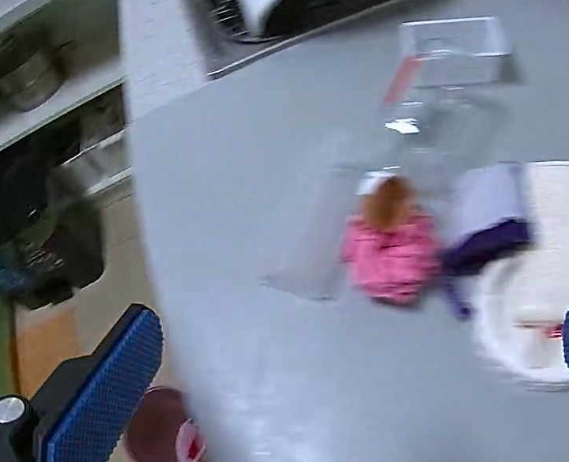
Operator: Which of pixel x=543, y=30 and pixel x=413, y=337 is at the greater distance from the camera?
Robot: Pixel x=543, y=30
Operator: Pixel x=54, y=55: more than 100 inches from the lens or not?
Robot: No
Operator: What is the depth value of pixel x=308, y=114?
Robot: 15.8 inches
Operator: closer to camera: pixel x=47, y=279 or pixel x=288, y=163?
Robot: Pixel x=288, y=163
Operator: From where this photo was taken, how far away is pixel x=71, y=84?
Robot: 52.5 inches
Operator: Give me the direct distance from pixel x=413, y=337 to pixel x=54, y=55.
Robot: 56.4 inches
